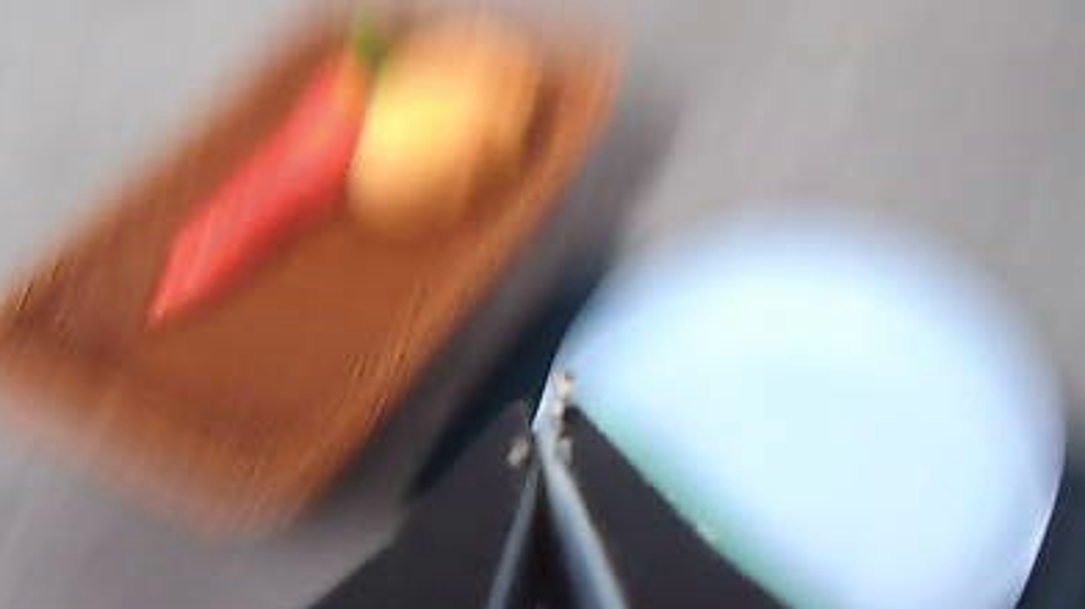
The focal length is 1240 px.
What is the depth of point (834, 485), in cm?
48.9
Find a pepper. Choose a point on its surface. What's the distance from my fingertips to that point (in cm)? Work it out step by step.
Where the fingertips would meet: at (541, 436), depth ~ 13.4 cm
Pepper: at (289, 184), depth ~ 61.0 cm
Forward = object depth - fingertip depth = 61.0 - 13.4 = 47.6 cm
Right of the fingertips ~ -12.4 cm
Down from the fingertips ~ -3.1 cm
Total distance = sqrt(forward**2 + right**2 + down**2) = sqrt(47.6**2 + (-12.4)**2 + (-3.1)**2) = 49.3 cm
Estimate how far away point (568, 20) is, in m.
0.739
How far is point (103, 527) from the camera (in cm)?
53.3
